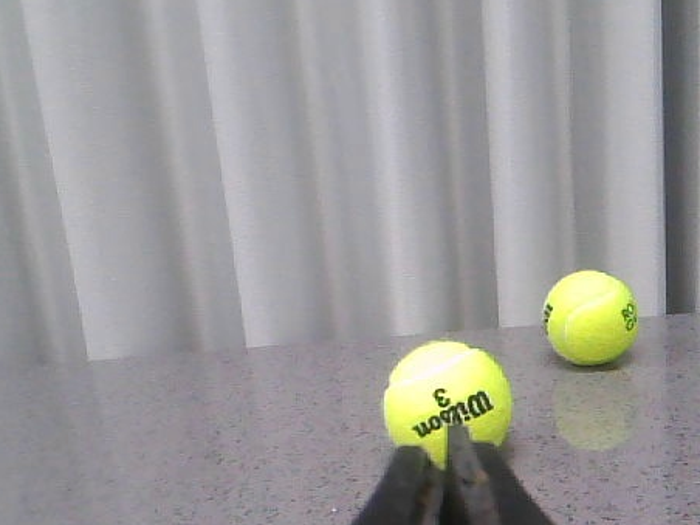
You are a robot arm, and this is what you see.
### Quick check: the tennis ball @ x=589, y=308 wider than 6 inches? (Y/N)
N.

